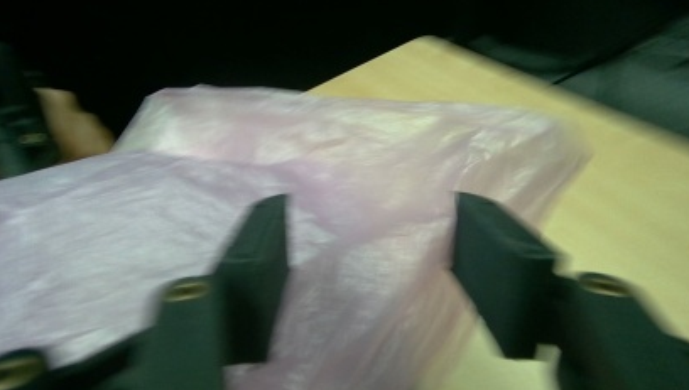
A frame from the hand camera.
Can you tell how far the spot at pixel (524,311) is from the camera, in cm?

The depth is 7.3 centimeters.

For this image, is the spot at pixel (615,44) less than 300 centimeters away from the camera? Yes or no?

Yes

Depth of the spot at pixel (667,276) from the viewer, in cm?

Close to 30.2 centimeters.

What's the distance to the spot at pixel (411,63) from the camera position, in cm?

Roughly 60.9 centimeters.

